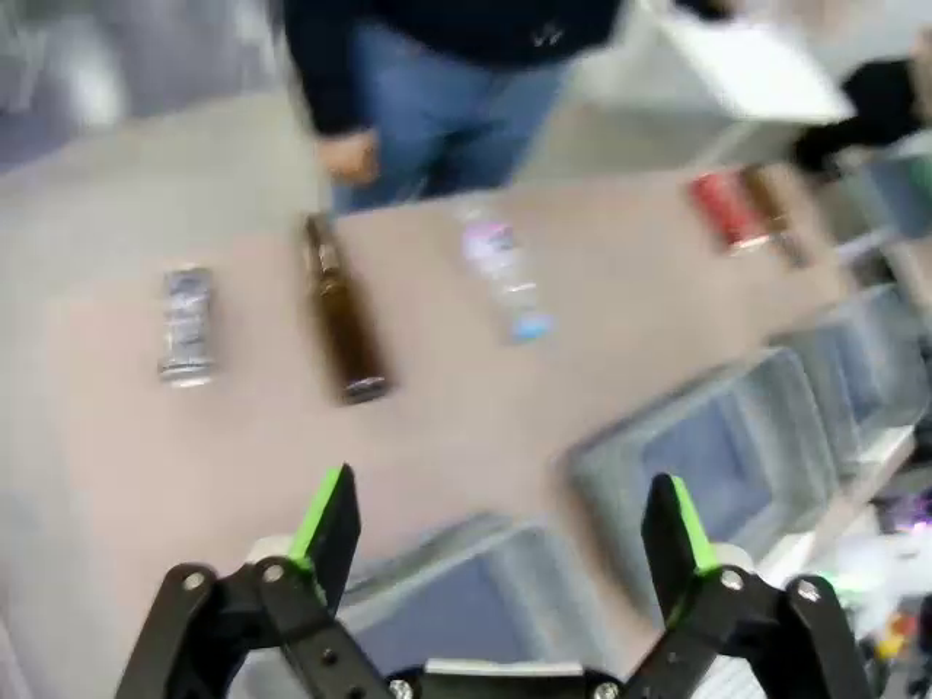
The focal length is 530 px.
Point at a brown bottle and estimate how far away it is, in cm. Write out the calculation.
Position in the image: (357, 364)
Edges: (316, 315), (362, 301)
Apparent size = sqrt((362 - 316)^2 + (315 - 301)^2) = 48 px
True size ≈ 4.6 cm
Depth = focal length * true size / apparent size = 530 * 4.6 / 48 = 50.8 cm
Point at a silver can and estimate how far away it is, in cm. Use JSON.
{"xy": [185, 364], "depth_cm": 45.3}
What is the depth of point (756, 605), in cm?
8.7
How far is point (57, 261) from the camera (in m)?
1.237
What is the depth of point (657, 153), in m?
2.029
